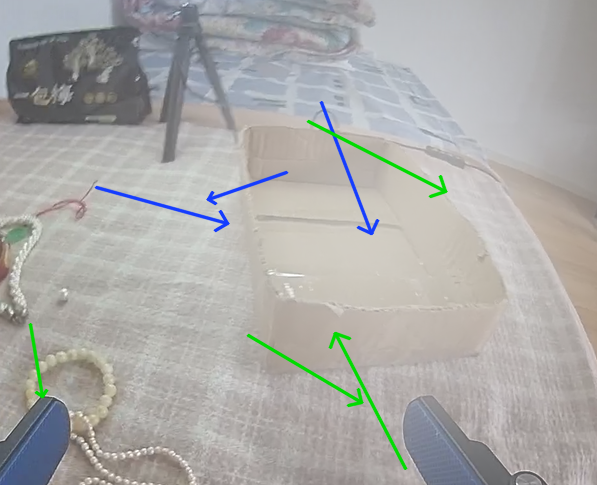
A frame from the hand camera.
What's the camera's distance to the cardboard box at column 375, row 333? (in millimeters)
The image puts the cardboard box at column 375, row 333 at a depth of 219mm.

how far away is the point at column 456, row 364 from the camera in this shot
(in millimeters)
The distance between the camera and the point at column 456, row 364 comes out to 268mm.

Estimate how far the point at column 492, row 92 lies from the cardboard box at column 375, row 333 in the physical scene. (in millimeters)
The actual distance between the cardboard box at column 375, row 333 and the point at column 492, row 92 is close to 1732mm.

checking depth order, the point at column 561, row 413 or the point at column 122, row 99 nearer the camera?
Comparing the point at column 561, row 413 with the point at column 122, row 99, the nearer to the camera is the point at column 561, row 413.

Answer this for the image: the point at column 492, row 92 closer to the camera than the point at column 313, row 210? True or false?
false

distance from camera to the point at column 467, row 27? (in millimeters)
From the look of it, the point at column 467, row 27 is 1403mm from the camera.

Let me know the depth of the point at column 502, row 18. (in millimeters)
The camera sees the point at column 502, row 18 at a depth of 1342mm.

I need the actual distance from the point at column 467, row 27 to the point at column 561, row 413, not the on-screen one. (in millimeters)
The distance separating the point at column 467, row 27 and the point at column 561, row 413 is roughly 1646mm.

